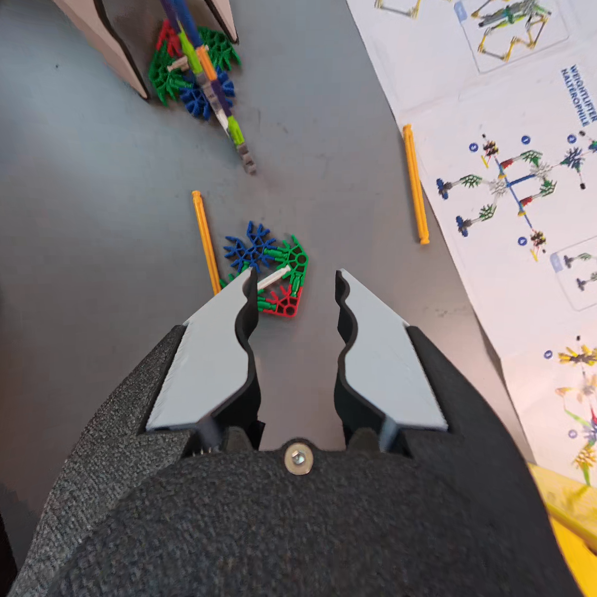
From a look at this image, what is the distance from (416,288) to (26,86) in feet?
1.057

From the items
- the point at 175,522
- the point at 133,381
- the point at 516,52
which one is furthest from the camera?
the point at 516,52

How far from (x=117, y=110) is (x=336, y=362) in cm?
24.6

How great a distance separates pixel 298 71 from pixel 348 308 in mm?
190

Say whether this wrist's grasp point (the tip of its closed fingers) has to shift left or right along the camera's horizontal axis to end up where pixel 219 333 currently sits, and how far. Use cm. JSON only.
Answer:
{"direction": "left", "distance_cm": 2.9}

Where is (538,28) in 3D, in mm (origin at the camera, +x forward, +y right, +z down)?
(182, 174, -196)

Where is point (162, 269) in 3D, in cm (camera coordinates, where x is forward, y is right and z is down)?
(18.4, -10.0, -2.1)

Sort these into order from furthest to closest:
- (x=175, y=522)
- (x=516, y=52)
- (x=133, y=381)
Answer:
(x=516, y=52)
(x=133, y=381)
(x=175, y=522)

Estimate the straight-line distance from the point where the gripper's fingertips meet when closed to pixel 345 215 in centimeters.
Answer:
6.6

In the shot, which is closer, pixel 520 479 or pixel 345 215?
pixel 520 479

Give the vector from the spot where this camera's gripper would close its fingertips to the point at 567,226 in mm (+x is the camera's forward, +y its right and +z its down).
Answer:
(31, 197, -38)

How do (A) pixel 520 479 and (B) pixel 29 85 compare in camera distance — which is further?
(B) pixel 29 85

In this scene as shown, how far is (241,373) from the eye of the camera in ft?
0.246

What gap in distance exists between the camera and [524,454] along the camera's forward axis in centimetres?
18.3

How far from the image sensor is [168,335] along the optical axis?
89 mm

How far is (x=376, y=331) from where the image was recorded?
0.301 ft

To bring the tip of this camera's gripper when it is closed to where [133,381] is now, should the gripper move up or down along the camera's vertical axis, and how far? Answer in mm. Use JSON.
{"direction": "down", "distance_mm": 38}

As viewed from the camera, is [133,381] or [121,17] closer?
[133,381]

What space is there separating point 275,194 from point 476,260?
6.14 inches

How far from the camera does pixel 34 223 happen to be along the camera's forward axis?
18.4 cm

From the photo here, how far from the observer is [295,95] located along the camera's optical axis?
18.4 cm

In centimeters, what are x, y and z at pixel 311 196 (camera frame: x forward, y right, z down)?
(18.5, 1.0, -7.5)

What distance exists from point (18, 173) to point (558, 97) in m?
0.399

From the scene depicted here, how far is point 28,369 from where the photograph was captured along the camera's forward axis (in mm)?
184

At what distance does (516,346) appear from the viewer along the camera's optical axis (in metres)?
0.181

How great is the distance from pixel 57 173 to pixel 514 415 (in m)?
0.379

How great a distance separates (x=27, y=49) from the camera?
18.4cm
